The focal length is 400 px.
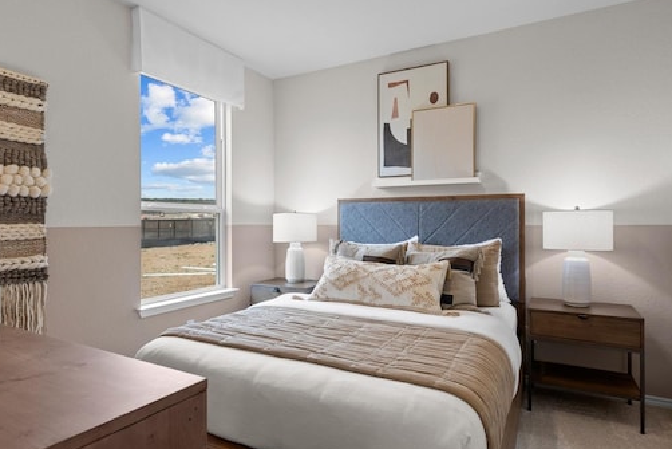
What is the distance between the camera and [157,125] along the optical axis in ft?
10.2

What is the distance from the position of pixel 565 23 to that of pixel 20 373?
11.5ft

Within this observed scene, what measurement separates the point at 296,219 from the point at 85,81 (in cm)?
181

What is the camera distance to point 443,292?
2.44m

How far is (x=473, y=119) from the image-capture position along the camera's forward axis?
10.1ft

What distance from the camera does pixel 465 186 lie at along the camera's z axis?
10.4 ft

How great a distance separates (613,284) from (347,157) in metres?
2.33

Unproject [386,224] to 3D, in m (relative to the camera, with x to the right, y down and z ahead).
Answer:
(0.44, 0.00, 3.38)

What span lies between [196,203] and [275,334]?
1869mm

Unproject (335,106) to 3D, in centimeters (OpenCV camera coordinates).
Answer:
(0, -111, 374)

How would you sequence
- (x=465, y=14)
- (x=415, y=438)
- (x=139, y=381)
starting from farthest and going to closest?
(x=465, y=14)
(x=415, y=438)
(x=139, y=381)

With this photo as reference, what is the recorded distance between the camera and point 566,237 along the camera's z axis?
247 cm

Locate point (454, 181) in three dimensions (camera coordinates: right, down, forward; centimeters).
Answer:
(94, -34, 311)

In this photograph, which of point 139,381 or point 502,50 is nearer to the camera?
point 139,381

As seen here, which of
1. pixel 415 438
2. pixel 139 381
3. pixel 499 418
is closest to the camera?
pixel 139 381

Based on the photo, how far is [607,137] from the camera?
2688mm

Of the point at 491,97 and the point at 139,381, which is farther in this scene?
the point at 491,97

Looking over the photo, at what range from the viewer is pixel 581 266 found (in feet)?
8.24

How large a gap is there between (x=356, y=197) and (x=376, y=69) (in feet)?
3.79

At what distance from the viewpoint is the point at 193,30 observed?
308 centimetres

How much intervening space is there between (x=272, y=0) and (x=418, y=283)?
2.09 metres

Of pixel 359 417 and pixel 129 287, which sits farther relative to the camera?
pixel 129 287

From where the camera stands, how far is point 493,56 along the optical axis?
3048 millimetres
